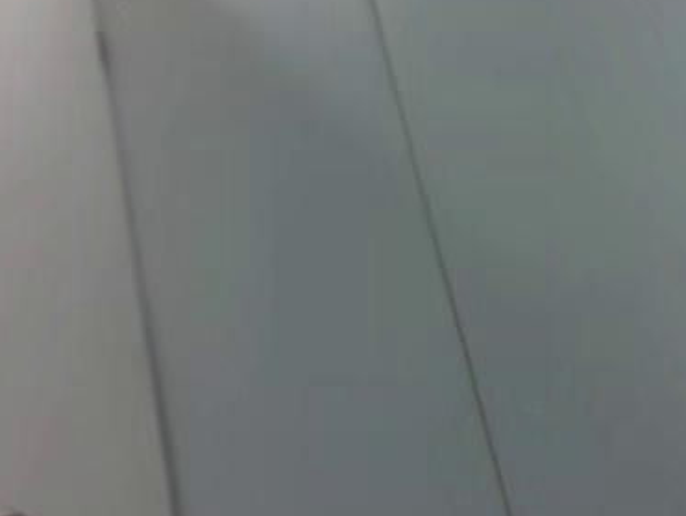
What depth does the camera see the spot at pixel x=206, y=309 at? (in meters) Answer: Approx. 0.956 m.
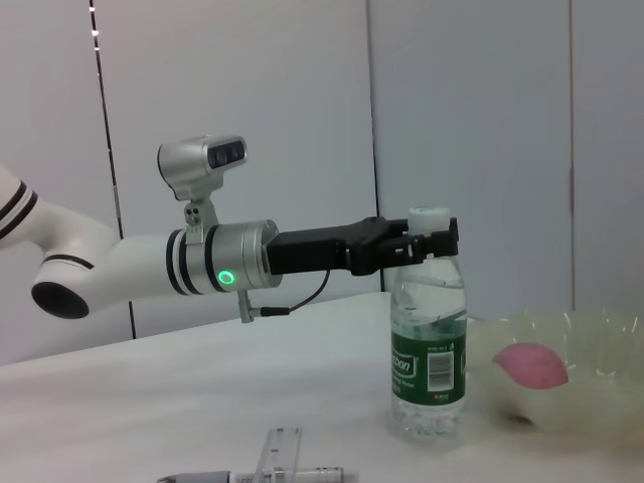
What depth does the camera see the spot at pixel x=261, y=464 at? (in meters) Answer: Approx. 0.488 m.
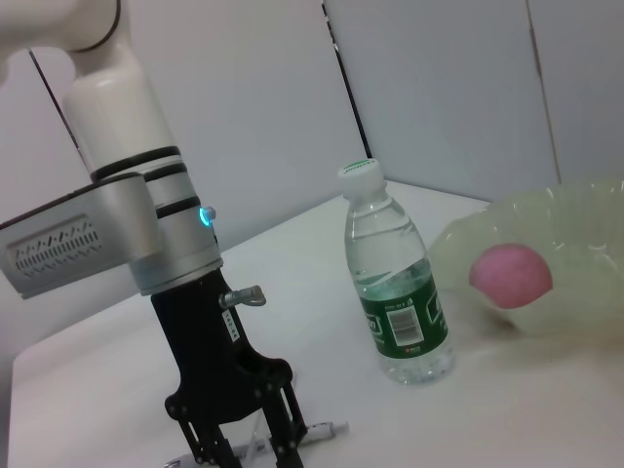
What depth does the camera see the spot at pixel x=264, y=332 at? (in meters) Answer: Approx. 0.633 m.
